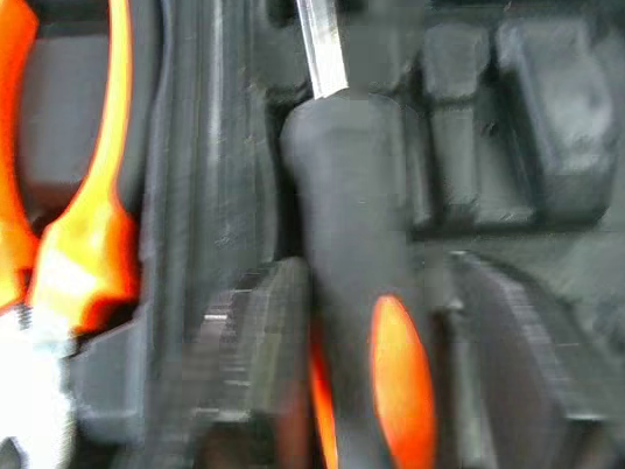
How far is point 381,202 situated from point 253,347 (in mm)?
51

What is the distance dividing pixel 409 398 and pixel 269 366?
0.096 ft

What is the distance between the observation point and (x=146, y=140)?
0.110 meters

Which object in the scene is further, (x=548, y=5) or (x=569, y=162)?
(x=548, y=5)

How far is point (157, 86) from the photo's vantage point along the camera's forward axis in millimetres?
114

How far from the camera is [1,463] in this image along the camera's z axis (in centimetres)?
9.0

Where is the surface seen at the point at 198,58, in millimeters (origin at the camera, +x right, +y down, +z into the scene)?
(-28, -43, 115)

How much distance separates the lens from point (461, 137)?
109 millimetres

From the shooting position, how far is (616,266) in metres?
0.102

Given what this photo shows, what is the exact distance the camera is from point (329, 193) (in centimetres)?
11.8

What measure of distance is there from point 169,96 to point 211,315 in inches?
2.08

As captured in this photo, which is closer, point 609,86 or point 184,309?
point 184,309

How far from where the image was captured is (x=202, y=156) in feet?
0.350

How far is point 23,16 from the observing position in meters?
0.127

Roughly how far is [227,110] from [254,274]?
4.0 cm

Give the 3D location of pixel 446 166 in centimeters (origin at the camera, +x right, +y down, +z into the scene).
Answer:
(3.1, -1.6, 10.8)

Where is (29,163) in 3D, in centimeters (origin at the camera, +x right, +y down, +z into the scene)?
(-6.9, -1.7, 11.5)

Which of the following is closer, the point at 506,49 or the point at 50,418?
the point at 50,418

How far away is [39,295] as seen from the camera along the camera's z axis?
9.9 centimetres

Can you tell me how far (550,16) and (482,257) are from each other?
69 mm

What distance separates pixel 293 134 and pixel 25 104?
0.229 feet
